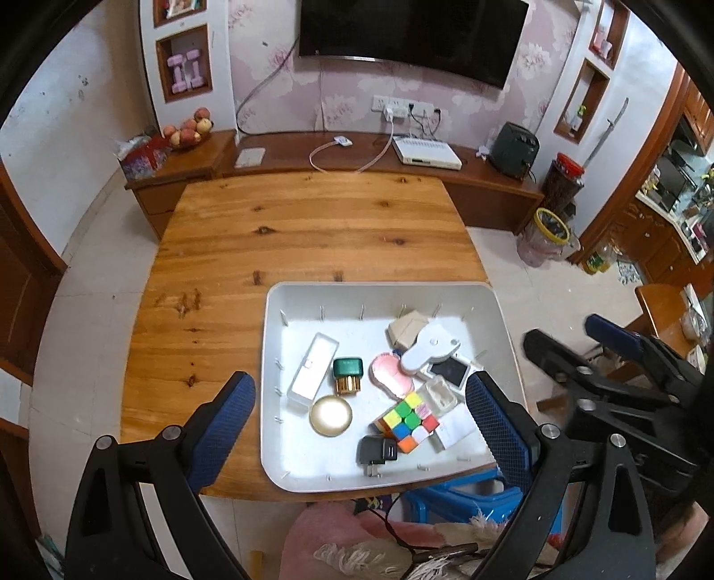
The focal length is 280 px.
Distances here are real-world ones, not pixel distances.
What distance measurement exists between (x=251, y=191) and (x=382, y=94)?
1.049 m

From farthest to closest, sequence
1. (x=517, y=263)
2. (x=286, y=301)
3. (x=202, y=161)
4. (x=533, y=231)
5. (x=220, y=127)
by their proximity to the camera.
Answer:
(x=517, y=263) > (x=533, y=231) > (x=220, y=127) > (x=202, y=161) > (x=286, y=301)

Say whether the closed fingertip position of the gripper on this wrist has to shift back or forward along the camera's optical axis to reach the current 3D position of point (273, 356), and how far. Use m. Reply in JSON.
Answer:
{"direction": "forward", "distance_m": 0.184}

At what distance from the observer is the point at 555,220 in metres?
1.268

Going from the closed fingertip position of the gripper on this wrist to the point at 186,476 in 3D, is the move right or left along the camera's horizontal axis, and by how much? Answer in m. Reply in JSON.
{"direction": "left", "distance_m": 0.050}

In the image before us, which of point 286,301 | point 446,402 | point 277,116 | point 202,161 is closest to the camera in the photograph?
point 446,402

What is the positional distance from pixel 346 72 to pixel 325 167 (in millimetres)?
542

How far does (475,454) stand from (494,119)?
66.01 inches

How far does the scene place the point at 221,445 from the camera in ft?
0.261

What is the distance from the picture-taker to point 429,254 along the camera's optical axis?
49.0 centimetres

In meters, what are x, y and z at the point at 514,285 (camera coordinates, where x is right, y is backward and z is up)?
(0.851, -1.316, 0.071)

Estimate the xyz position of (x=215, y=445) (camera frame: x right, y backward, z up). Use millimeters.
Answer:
(-49, -76, -51)

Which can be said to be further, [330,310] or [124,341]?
[124,341]

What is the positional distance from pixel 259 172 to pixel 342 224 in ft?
2.620

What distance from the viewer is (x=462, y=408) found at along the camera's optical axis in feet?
1.052

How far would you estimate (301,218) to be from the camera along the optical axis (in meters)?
0.503

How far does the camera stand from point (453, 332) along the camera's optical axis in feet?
1.333

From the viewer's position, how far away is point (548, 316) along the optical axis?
1.236 meters

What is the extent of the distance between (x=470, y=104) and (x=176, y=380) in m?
1.691

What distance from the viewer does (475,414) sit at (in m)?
0.099

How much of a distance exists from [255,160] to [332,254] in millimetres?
930

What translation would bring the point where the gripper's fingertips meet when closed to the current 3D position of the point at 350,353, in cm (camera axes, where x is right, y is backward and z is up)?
(-1.0, -24.2, -4.0)

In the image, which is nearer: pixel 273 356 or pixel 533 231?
pixel 273 356

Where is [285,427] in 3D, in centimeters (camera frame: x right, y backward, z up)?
(-9.1, -30.9, -16.2)

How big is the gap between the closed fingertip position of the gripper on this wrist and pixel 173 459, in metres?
0.093

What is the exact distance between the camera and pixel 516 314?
122.0cm

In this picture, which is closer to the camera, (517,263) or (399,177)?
(399,177)
